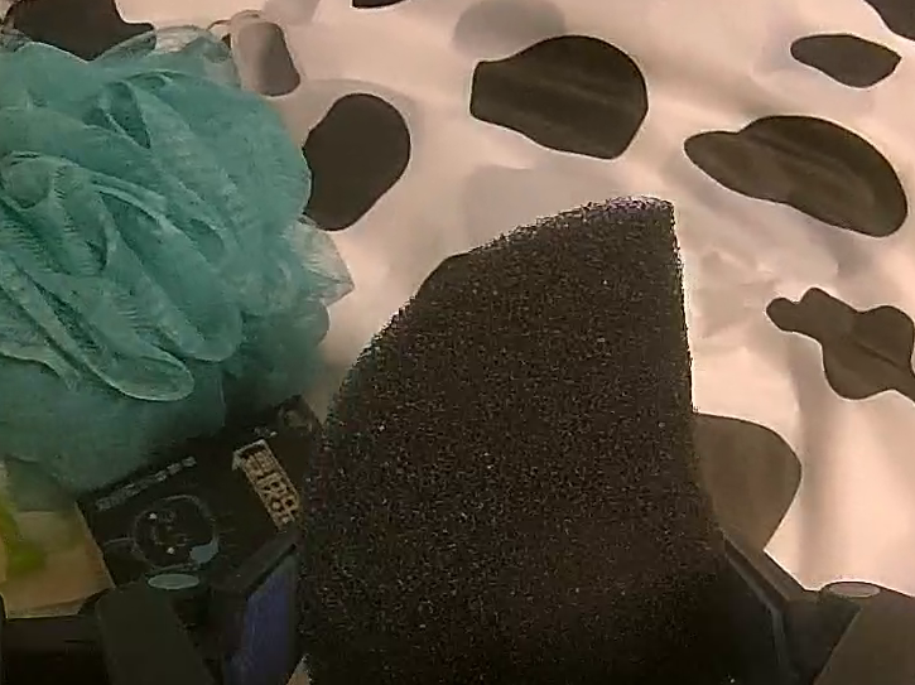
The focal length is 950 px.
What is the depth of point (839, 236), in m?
0.33
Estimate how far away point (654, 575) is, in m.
0.12
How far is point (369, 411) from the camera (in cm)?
12.8
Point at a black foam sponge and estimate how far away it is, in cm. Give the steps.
Pixel: (518, 503)
Edge pixels: (302, 550), (706, 490)
Size in the image = √((706 − 302)² + (550 − 490)²) = 408 px
Real size ≈ 5.5 cm
Depth = focal length × real size / size in the image = 950 × 5.5 / 408 = 12.8 cm
